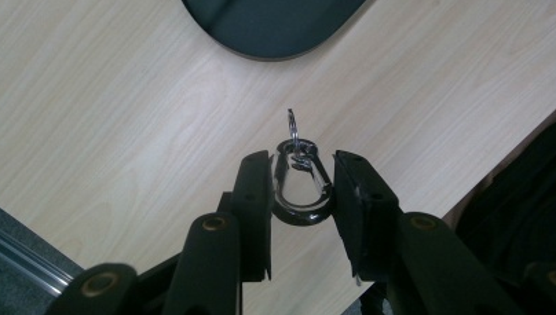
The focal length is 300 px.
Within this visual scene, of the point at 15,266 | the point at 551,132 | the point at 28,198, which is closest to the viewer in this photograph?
the point at 28,198

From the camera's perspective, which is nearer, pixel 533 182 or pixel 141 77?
pixel 141 77

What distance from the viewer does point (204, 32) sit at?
254 mm

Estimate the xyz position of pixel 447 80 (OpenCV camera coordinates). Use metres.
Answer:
(0.153, -0.070, 0.270)

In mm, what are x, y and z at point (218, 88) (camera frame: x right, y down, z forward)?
(-53, -61, 264)

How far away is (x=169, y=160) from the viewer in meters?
0.27

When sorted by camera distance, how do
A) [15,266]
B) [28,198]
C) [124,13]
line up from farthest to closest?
[15,266]
[28,198]
[124,13]

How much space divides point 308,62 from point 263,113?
0.196 ft

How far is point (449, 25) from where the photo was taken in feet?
0.86

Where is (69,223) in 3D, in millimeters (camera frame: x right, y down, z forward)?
(-201, 64, 282)

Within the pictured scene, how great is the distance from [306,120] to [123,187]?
18.2 centimetres

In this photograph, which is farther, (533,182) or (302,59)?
(533,182)

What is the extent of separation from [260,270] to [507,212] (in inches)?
14.62

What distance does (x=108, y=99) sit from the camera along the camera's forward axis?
26.2cm

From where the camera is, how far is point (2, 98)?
0.26 m

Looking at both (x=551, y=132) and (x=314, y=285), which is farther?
(x=551, y=132)

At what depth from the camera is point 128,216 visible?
0.929ft

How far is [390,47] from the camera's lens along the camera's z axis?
0.26m

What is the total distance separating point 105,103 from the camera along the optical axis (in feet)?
0.86

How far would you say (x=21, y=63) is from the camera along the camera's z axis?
0.25m

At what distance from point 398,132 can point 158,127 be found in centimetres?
21.9

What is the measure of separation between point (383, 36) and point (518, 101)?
0.462ft

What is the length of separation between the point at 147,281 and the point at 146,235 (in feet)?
0.83
